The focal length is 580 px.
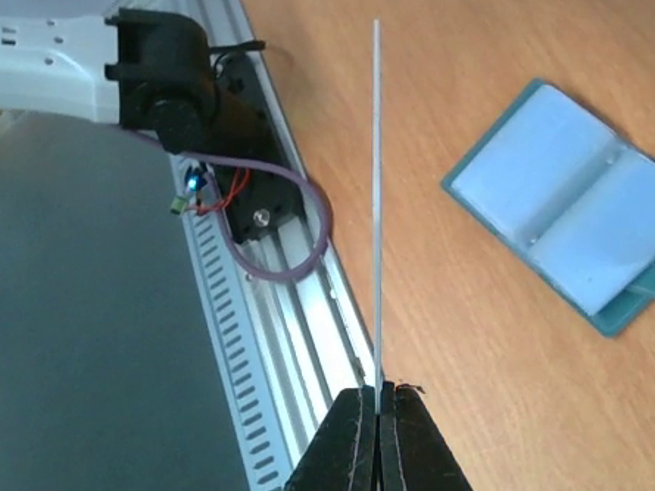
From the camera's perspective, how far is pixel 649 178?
0.336m

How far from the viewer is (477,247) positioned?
398 millimetres

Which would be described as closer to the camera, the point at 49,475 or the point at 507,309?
the point at 507,309

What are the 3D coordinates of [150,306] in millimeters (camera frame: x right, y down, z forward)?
(-162, 56, 552)

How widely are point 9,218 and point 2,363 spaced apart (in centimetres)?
17.6

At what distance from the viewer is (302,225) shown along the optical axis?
0.483 metres

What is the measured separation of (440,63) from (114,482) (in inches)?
17.65

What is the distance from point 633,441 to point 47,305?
1.850ft

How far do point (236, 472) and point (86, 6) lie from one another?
584 mm

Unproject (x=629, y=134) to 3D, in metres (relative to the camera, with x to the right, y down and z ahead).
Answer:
(0.198, -0.073, 0.360)

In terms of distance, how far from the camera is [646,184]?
336 mm

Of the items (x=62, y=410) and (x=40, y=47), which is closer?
(x=40, y=47)

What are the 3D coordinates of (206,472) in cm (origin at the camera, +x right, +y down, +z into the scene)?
(-9.4, 17.8, 47.2)

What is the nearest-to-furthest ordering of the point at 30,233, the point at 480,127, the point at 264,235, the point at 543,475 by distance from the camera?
the point at 543,475, the point at 480,127, the point at 264,235, the point at 30,233

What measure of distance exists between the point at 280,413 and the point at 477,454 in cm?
15.4

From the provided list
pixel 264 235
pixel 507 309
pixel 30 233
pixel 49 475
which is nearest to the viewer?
pixel 507 309

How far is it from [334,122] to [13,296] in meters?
0.427

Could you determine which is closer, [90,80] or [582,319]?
[582,319]

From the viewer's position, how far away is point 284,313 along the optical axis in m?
0.472

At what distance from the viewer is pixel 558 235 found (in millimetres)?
358

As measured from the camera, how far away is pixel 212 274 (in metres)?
0.521

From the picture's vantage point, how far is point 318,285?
1.515 ft

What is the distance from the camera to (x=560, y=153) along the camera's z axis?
36.8cm
